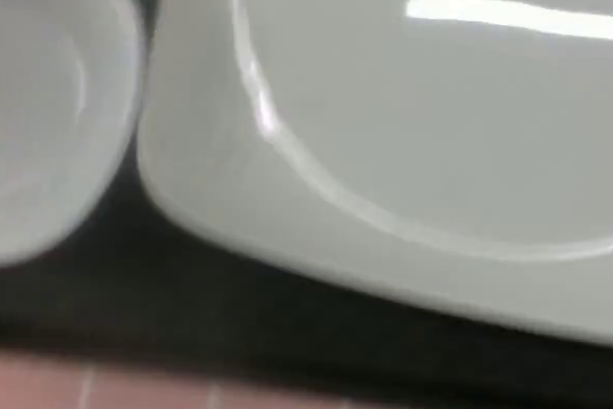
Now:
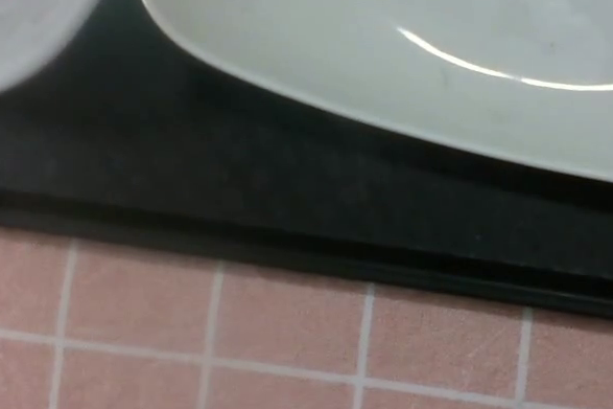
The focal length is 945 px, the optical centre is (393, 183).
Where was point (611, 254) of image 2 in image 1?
[540, 375]
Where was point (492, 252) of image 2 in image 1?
[443, 374]
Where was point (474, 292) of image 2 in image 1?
out of view
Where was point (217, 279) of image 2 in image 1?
[213, 397]
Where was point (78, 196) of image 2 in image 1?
[93, 326]
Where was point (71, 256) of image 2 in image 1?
[88, 378]
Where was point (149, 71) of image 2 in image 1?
[153, 219]
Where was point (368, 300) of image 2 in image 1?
out of view
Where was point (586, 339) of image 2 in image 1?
out of view
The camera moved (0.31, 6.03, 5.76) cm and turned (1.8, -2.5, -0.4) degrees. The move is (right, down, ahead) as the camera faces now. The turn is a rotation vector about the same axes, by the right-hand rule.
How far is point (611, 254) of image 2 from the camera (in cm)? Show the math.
Match in image 1: (540, 375)
Lens distortion: small
Corrected for the turn = (540, 375) rotated by (-1.8, 2.5, 0.4) degrees = (582, 409)
Disparity in y = 409 - 254 = 155 px
Pixels from centre = 409 - 183 = 226 px
Depth = (focal length * move down - pixels from centre * move ahead) / disparity = (945 * 6.03 - 226 * 5.76) / 155 = (5698.35 - 1301.76) / 155 = 4396.59 / 155 = 28.4 cm
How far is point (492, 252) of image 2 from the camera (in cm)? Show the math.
Match in image 1: (443, 374)
Lens distortion: small
Corrected for the turn = (443, 374) rotated by (-1.8, 2.5, 0.4) degrees = (484, 406)
Disparity in y = 406 - 252 = 154 px
Pixels from centre = 406 - 183 = 223 px
Depth = (focal length * move down - pixels from centre * move ahead) / disparity = (945 * 6.03 - 223 * 5.76) / 154 = (5698.35 - 1284.48) / 154 = 4413.87 / 154 = 28.7 cm
